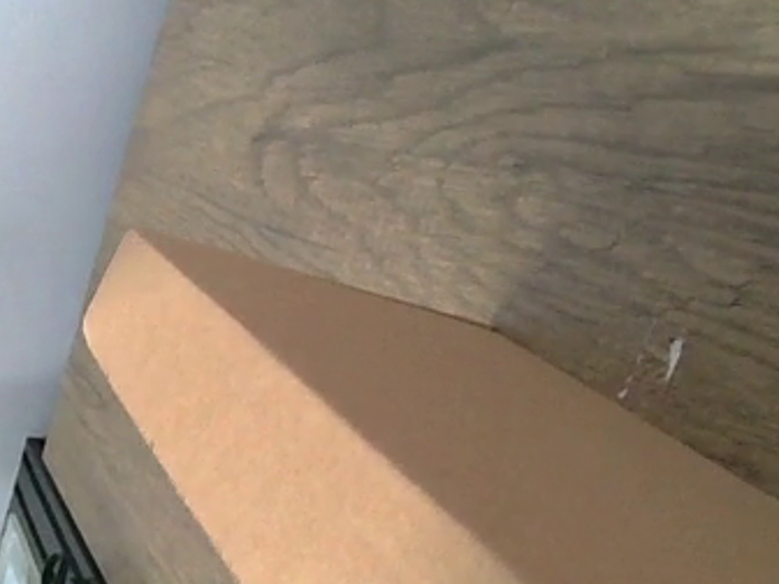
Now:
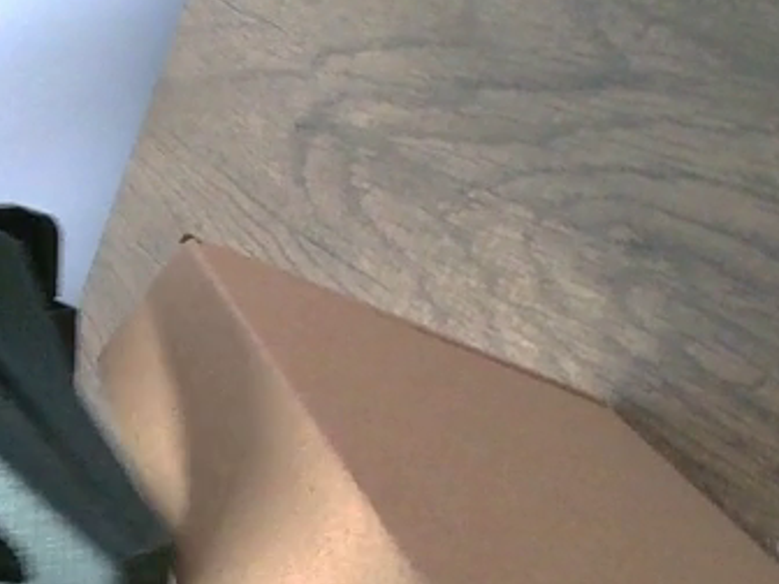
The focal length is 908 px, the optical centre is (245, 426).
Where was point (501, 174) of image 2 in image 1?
[415, 138]
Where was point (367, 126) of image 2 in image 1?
[309, 126]
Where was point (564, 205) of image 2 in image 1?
[464, 149]
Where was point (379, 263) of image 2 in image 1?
[327, 232]
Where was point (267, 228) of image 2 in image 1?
[234, 228]
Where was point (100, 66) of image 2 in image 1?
[81, 125]
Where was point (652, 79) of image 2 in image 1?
[518, 40]
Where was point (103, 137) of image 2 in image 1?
[87, 189]
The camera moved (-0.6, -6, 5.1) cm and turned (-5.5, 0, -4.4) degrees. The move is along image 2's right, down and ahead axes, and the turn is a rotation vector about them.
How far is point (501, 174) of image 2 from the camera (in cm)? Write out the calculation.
Match in image 1: (415, 138)
Lens distortion: small
With the camera's turn undone = (415, 138) rotated by (5.5, 0, 4.4) degrees = (447, 53)
Parallax in y = 53 - 174 = -121 px
Pixels from centre = 53 - 426 = -373 px
Depth = (focal length × move down - pixels from centre × move ahead) / parallax = (908 × (-6) - (-373) × 5.1) / (-121) = (-5448 - (-1902.3)) / (-121) = -3545.7 / (-121) = 29.3 cm
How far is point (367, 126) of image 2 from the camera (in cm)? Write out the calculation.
Match in image 1: (309, 126)
Lens distortion: small
With the camera's turn undone = (309, 126) rotated by (5.5, 0, 4.4) degrees = (338, 32)
Parallax in y = 32 - 126 = -94 px
Pixels from centre = 32 - 426 = -394 px
Depth = (focal length × move down - pixels from centre × move ahead) / parallax = (908 × (-6) - (-394) × 5.1) / (-94) = (-5448 - (-2009.4)) / (-94) = -3438.6 / (-94) = 36.6 cm
